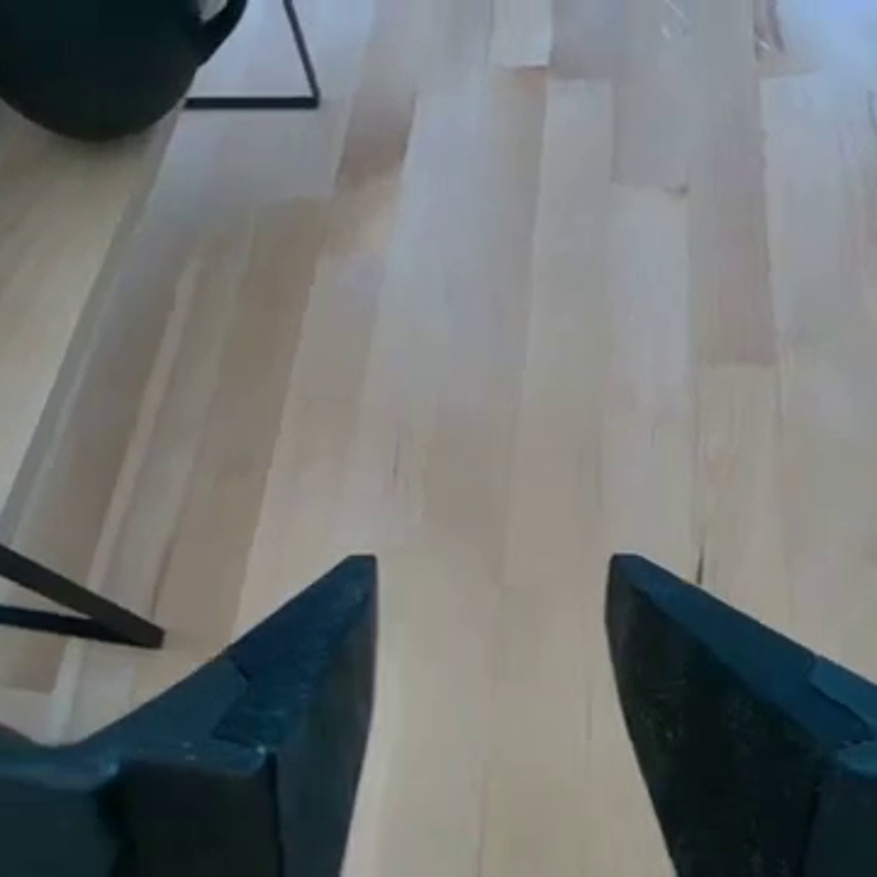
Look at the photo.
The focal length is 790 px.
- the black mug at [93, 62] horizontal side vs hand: left
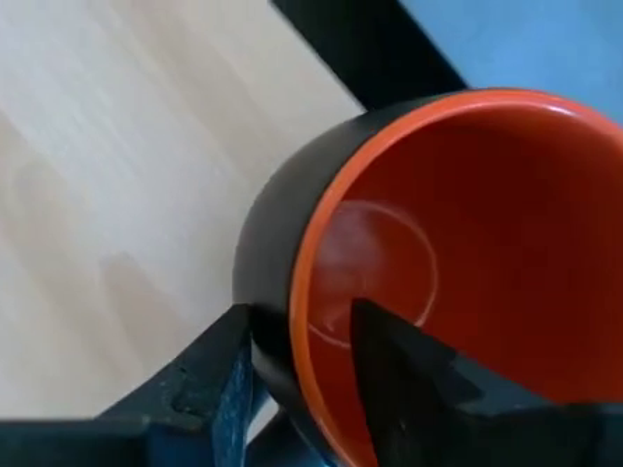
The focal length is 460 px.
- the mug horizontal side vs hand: right
